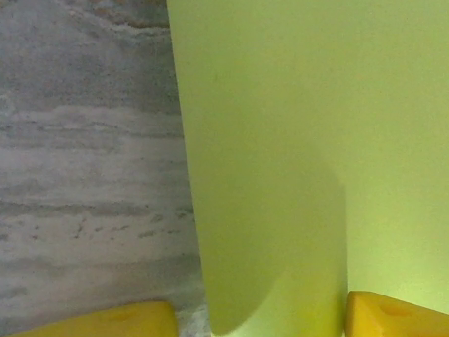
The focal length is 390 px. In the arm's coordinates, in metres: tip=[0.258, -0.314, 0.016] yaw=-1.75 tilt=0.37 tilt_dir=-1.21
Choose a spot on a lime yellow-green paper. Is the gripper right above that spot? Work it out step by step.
Lime yellow-green paper: pixel (341, 56)
Spot straight below the gripper: (252, 314)
Offset right in the image ≈ 0.020 m
Offset up in the image ≈ 0.059 m
Image right, in the arm's axes = (cos(yaw), sin(yaw)) = (cos(-1.75), sin(-1.75)) = (-0.178, -0.984)
Image up, in the arm's axes = (-sin(yaw), cos(yaw)) = (0.984, -0.178)
Move = offset right · image right + offset up · image up = 0.020 · (-0.178, -0.984) + 0.059 · (0.984, -0.178) = (0.054, -0.030) m
Goal = tip + move = (0.258, -0.314) + (0.054, -0.030) = (0.312, -0.344) m
Distance to move = √(0.054² + (-0.030)²) = 0.062 m
Lined up (within 0.02 m)? 0.062 ≥ 0.02, so no
